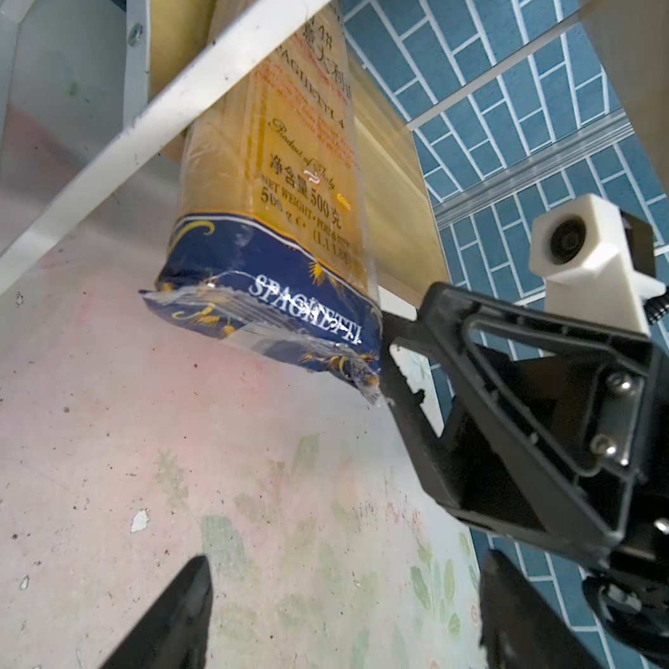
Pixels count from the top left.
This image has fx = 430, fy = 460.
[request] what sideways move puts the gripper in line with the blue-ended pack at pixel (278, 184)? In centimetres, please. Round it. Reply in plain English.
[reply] In the left-right direction, the blue-ended pack at pixel (278, 184) is displaced from the claw by 2 centimetres left.
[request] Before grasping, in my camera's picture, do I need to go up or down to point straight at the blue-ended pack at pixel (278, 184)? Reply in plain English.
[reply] Per the wrist feed, pointing the jaws at the blue-ended pack at pixel (278, 184) needs a move up.
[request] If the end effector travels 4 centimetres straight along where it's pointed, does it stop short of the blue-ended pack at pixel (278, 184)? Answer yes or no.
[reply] yes
